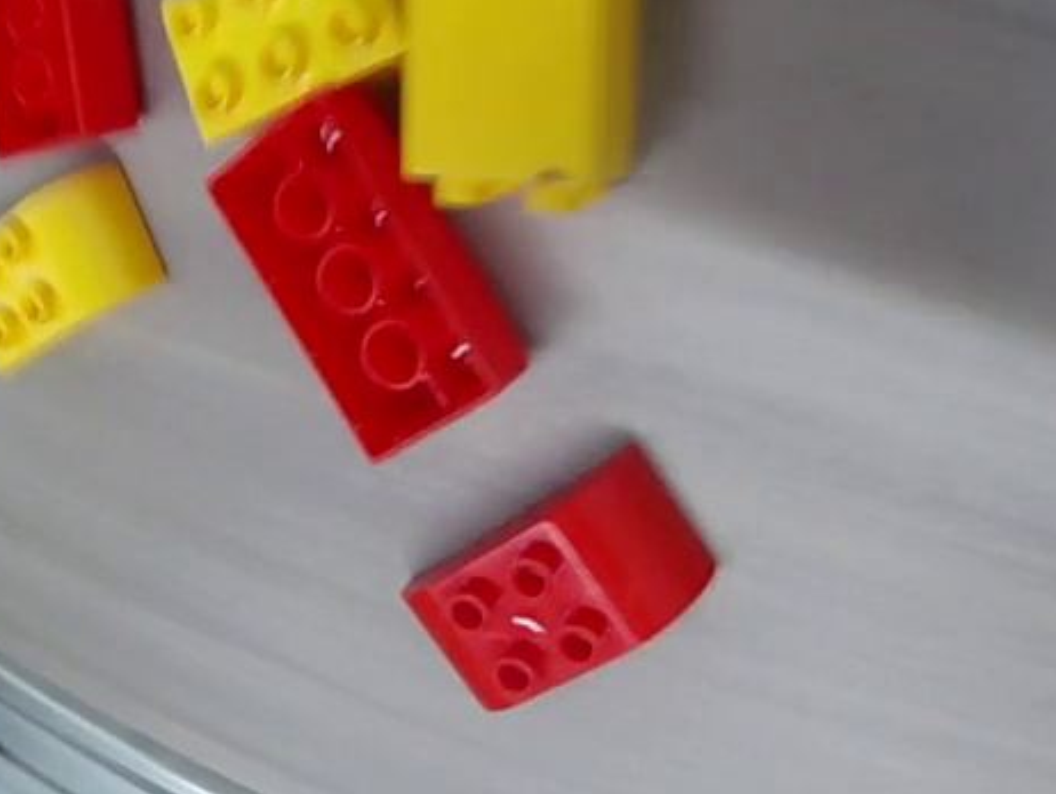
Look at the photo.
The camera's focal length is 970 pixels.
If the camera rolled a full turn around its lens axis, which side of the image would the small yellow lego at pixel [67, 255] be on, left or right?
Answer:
left
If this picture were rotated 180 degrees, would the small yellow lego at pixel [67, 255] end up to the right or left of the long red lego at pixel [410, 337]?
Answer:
right
